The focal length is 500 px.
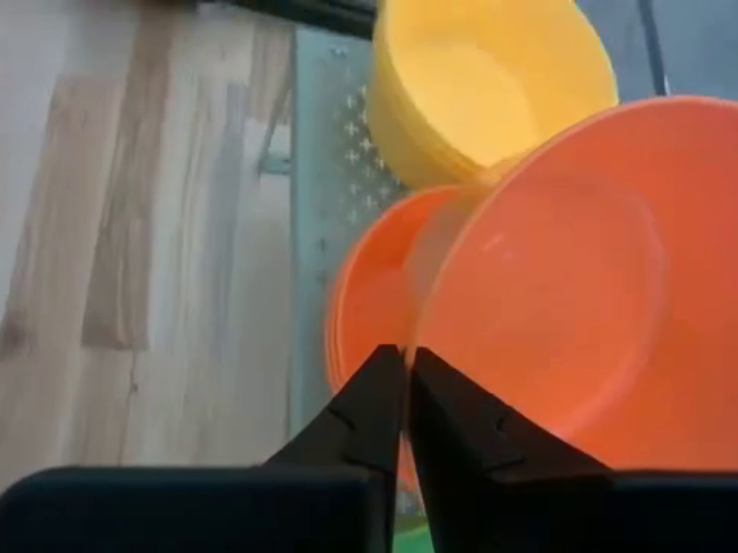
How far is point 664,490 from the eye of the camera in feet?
0.12

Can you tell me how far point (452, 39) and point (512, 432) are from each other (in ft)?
0.76

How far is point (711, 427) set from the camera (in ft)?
0.48

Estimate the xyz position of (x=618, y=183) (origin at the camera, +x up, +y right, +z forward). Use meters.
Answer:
(0.025, 0.067, 0.136)

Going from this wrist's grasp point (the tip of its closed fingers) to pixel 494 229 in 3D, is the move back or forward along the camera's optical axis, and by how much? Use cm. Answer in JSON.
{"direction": "forward", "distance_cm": 2.3}

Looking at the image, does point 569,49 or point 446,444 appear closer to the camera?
point 446,444

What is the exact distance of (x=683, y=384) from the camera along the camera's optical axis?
6.01 inches

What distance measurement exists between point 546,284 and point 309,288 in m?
0.11

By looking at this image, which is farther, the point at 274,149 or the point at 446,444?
the point at 274,149

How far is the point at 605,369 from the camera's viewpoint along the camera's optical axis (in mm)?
158

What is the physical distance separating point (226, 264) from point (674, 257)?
27.2cm

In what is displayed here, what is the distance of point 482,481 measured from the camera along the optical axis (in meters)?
0.06

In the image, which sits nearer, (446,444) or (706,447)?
(446,444)

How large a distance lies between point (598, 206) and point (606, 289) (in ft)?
0.09

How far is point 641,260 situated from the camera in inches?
5.93

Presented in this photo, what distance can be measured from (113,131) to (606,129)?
33.0 cm

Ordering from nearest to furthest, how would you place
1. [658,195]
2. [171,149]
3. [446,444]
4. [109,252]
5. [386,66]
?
[446,444] < [658,195] < [386,66] < [109,252] < [171,149]

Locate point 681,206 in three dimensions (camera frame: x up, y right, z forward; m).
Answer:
(0.019, 0.087, 0.140)

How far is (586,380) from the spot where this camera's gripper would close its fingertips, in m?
0.08

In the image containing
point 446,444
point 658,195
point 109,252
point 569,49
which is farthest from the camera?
point 109,252

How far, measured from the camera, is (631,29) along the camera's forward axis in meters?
0.58

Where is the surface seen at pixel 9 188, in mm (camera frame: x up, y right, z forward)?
(56, -227, 310)

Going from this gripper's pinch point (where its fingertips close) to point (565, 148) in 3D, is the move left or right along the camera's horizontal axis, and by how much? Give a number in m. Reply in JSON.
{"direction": "right", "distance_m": 0.040}

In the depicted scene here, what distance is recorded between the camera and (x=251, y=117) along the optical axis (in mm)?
381

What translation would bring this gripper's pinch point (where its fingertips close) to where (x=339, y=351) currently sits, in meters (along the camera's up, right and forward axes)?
(-0.005, -0.018, 0.058)

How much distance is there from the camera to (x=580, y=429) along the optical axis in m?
0.16

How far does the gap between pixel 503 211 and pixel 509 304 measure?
2.7cm
